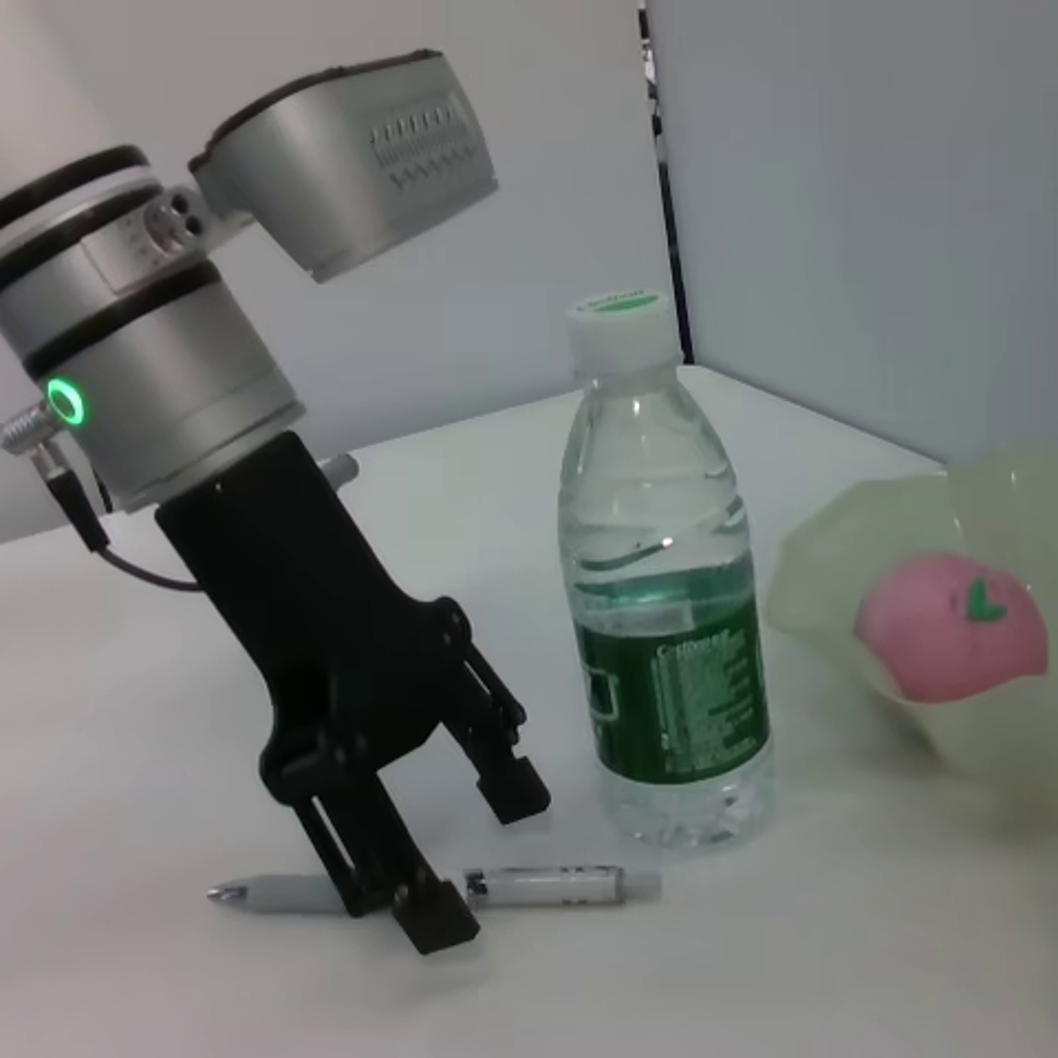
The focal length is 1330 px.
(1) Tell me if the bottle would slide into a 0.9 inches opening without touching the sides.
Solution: No
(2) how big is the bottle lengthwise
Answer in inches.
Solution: Based on the photo, the length of the bottle is estimated at 7 inches.
